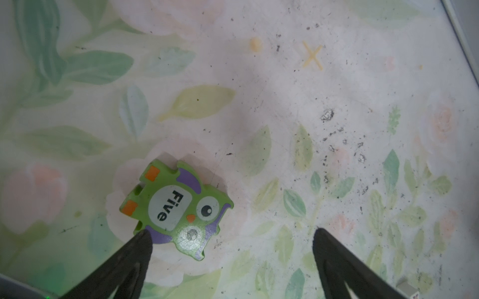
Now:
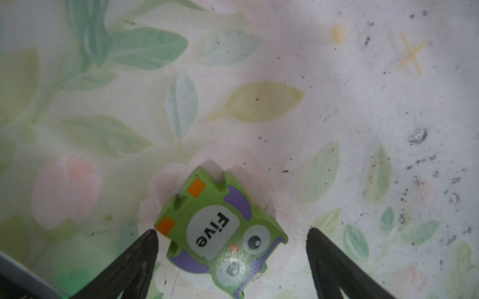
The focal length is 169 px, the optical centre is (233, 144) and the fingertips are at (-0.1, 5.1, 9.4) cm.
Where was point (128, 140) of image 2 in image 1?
[89, 144]
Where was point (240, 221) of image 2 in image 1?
[192, 195]
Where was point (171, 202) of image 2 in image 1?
[133, 190]
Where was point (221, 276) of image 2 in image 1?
[183, 242]
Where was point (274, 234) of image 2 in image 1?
[221, 202]
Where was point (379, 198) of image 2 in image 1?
[306, 165]
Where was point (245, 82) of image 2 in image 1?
[186, 87]
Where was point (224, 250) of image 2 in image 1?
[182, 221]
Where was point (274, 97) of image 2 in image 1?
[212, 96]
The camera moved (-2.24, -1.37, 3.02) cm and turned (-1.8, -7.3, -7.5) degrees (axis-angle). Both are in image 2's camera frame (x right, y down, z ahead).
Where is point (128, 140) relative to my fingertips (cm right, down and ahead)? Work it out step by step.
In image 1: (89, 144)
Lens distortion: small
Without the rotation = (89, 144) rotated by (1.8, 7.3, 7.5) degrees = (124, 123)
Shift in y = 123 − 140 = -17 px
Pixels from centre = 123 − 144 = -21 px
Depth = (focal length × move down − pixels from centre × move ahead) ÷ shift = (169 × (-1.37) − (-21) × 3.02) ÷ (-17) = (-231.53 − (-63.42)) ÷ (-17) = -168.11 ÷ (-17) = 9.9 cm
Right of the camera = (x − centre x) × depth ÷ focal length = (128 − 233) × 9.9 ÷ 169 = -6.2 cm
Down from the camera = (y − centre y) × depth ÷ focal length = (140 − 144) × 9.9 ÷ 169 = -0.2 cm
Offset = (right, down, depth) − fingertips = (-6.2, -0.2, 9.9) − (-0.1, 5.1, 9.4) = (-6.1, -5.3, 0.5) cm
Between the fingers? no
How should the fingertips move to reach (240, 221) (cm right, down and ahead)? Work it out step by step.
In image 1: (192, 195)
Lens distortion: small
Without the rotation = (192, 195) rotated by (1.8, 7.3, 7.5) degrees = (209, 184)
Shift in y = 184 − 221 = -37 px
Pixels from centre = 184 − 144 = 40 px
Depth = (focal length × move down − pixels from centre × move ahead) ÷ shift = (169 × (-1.37) − 40 × 3.02) ÷ (-37) = (-231.53 − 120.8) ÷ (-37) = -352.33 ÷ (-37) = 9.5 cm
Right of the camera ≈ 0.4 cm
Down from the camera ≈ 4.1 cm
Offset = (right, down, depth) − fingertips = (0.4, 4.1, 9.5) − (-0.1, 5.1, 9.4) = (0.5, -1.0, 0.1) cm
Between the fingers? maybe
